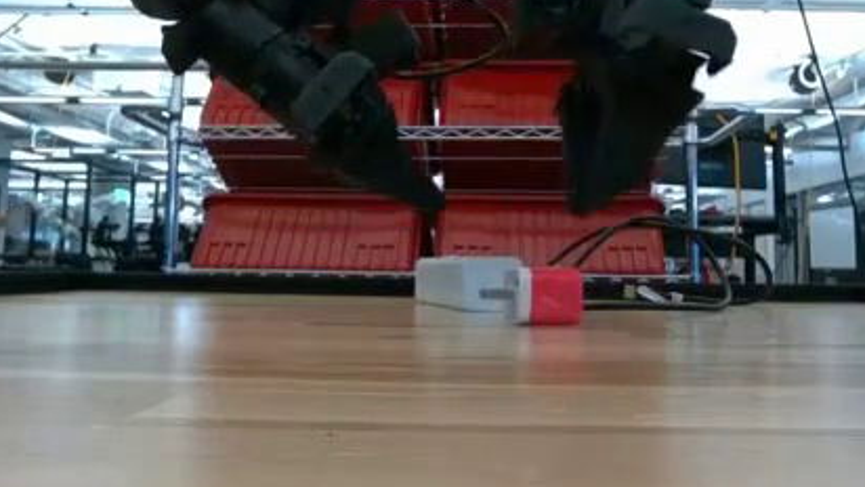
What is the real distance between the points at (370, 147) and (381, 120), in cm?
2.7
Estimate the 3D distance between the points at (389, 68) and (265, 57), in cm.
8.5
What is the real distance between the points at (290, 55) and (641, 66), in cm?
22.8
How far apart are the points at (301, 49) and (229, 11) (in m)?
0.053
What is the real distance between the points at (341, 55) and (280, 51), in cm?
8.6
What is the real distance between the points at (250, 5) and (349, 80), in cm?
12.9
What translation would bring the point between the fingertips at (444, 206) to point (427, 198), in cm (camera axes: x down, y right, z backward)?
-0.6, -1.1, 0.8
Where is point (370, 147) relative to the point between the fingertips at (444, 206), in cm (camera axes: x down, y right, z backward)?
-3.9, -4.9, 1.2
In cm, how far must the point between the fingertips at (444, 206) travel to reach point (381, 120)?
7.5
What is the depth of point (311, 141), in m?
0.381
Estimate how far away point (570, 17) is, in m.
0.400
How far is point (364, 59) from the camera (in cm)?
38.7
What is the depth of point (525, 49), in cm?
43.3
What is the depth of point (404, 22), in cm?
46.4
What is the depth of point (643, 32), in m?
0.328
